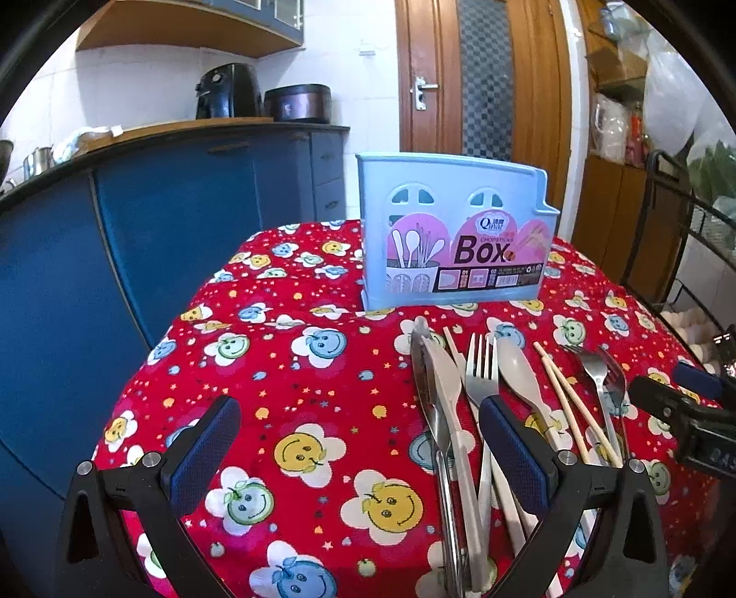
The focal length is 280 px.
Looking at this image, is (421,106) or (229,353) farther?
(421,106)

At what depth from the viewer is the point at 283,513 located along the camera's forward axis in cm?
11.1

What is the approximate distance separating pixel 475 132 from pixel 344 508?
145.3cm

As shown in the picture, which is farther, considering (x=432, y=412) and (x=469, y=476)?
(x=432, y=412)

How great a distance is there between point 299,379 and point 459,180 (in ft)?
0.600

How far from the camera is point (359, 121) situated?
3.879 ft

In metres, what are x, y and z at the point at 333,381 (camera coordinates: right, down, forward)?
(-0.020, 0.044, 0.185)

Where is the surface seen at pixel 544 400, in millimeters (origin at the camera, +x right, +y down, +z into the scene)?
(124, 58, 159)

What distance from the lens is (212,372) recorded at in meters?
0.185

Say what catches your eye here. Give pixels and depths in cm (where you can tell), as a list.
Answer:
- wooden door (483,78)
- cream spoon (515,368): 17.6 cm
- fork (480,388): 16.5 cm
- pale blue utensil box (453,235): 20.7 cm
- metal knife (428,391): 16.7 cm
- cream knife (449,382): 16.9 cm

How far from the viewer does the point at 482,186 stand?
0.188 m

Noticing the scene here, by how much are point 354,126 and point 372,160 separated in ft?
4.359

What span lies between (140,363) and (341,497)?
537 millimetres

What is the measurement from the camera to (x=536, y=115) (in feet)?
2.984

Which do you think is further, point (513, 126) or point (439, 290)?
point (513, 126)

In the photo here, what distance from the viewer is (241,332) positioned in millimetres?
222

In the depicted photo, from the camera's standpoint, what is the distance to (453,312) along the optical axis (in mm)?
226

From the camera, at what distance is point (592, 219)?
86.4cm
